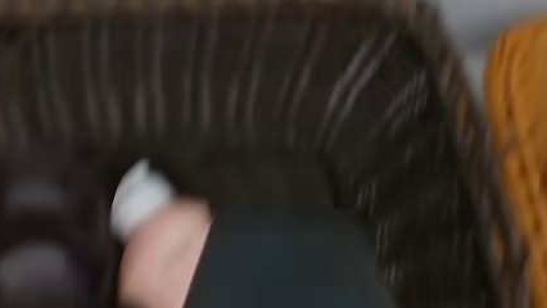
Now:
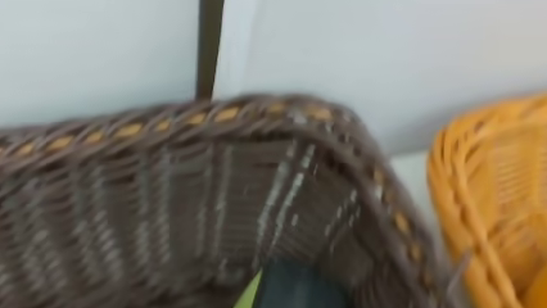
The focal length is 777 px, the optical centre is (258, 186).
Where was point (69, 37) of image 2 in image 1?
out of view
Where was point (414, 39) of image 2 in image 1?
out of view
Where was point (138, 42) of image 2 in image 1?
out of view
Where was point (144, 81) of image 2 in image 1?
out of view
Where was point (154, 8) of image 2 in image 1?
out of view
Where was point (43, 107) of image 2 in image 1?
out of view
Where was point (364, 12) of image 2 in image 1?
out of view
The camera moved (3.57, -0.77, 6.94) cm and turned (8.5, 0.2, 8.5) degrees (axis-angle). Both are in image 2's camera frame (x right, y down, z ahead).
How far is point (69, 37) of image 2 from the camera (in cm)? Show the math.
Same point in image 1: out of view, so can't triangulate
Depth ≈ 32.9 cm
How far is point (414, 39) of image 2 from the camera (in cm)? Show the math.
Same point in image 1: out of view, so can't triangulate
Depth ≈ 36.3 cm
